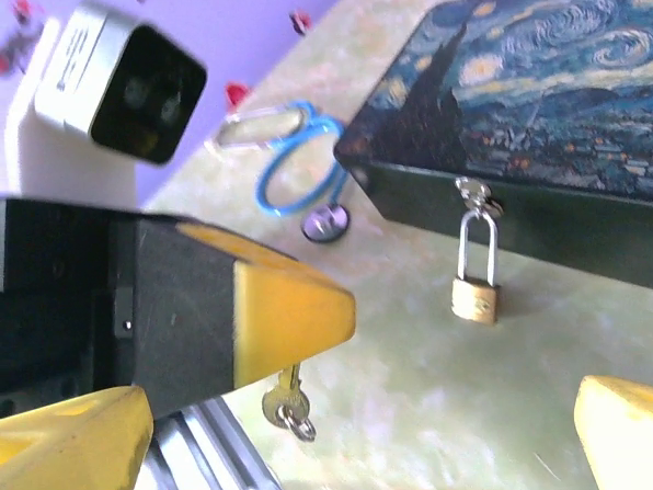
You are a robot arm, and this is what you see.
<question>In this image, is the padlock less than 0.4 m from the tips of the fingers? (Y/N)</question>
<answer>Y.</answer>
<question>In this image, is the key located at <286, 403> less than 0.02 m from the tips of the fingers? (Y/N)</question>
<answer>N.</answer>
